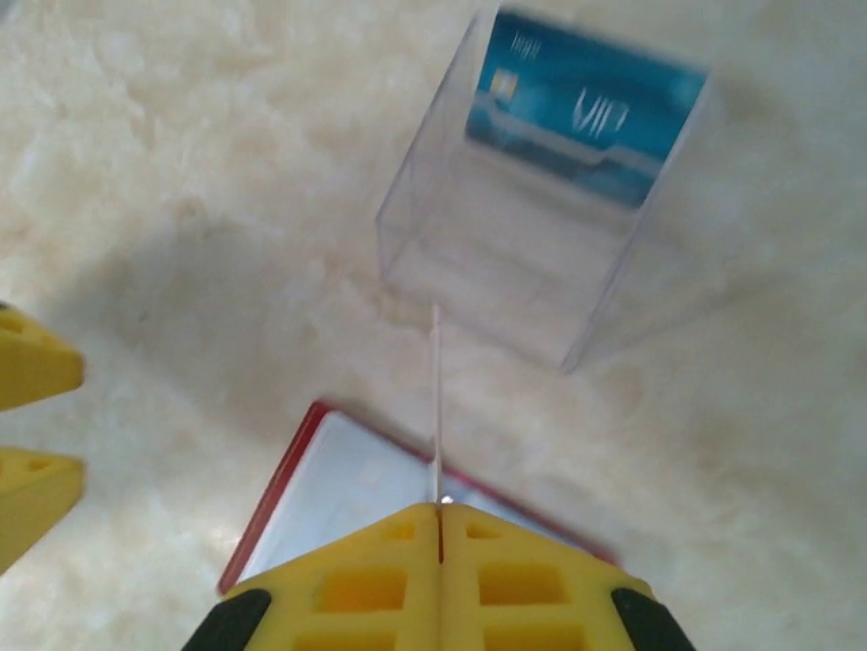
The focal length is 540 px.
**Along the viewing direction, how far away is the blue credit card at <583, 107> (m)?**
0.22

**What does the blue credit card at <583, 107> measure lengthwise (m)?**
0.09

